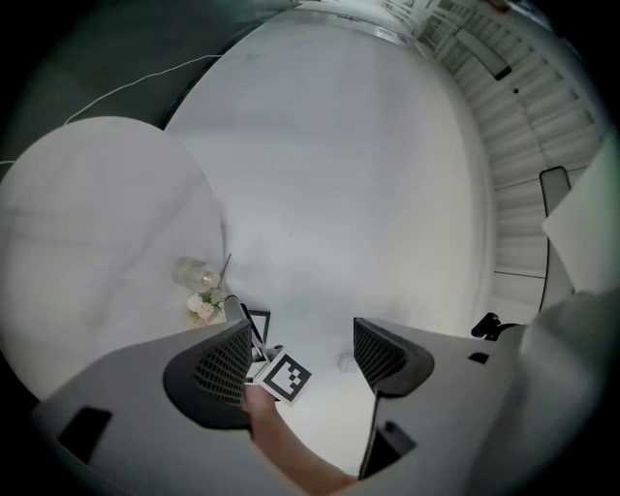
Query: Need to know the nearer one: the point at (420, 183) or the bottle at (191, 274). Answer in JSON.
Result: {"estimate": "bottle at (191, 274)"}
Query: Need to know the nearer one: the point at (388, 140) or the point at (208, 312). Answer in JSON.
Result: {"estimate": "point at (208, 312)"}
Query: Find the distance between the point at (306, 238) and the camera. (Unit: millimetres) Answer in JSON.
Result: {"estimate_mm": 560}
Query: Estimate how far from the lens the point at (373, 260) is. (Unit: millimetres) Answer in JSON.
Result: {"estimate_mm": 583}
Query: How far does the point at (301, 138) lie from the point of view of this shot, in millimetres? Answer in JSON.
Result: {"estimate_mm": 563}
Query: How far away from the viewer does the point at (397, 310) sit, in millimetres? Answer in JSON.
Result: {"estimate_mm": 595}
